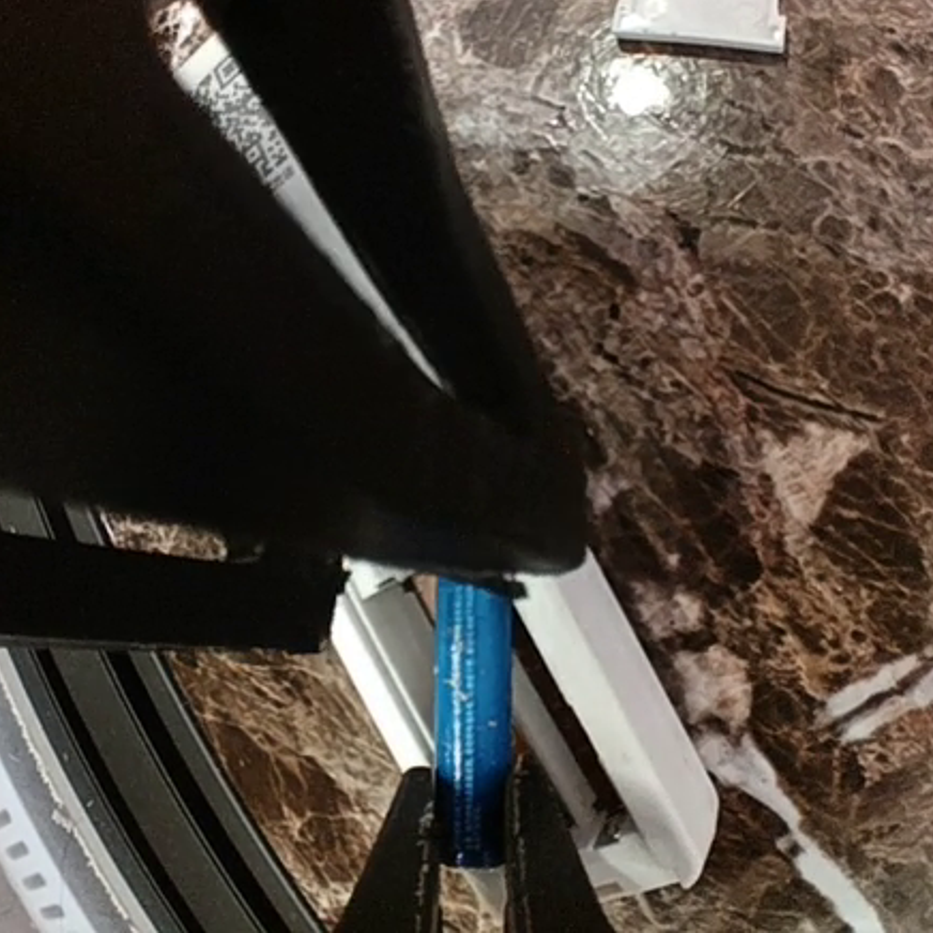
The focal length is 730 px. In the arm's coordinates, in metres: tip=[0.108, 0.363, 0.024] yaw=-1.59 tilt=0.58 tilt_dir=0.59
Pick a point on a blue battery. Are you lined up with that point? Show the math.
Blue battery: at (473, 717)
Spot straight below the gripper: (472, 793)
Gap right in the picture ≈ 0.003 m
Gap up in the picture ≈ 0.014 m
Picture right, in the arm's axes = (cos(yaw), sin(yaw)) = (cos(-1.59), sin(-1.59)) = (-0.019, -1.000)
Picture up, in the arm's axes = (-sin(yaw), cos(yaw)) = (1.000, -0.019)
Move = gap right · picture right + gap up · picture up = 0.003 · (-0.019, -1.000) + 0.014 · (1.000, -0.019) = (0.014, -0.003) m
Target = tip + move = (0.108, 0.363) + (0.014, -0.003) = (0.122, 0.360) m
Length of the move = √(0.014² + (-0.003)²) = 0.014 m
Lined up (within 0.02 m)? 0.014 < 0.02, so yes
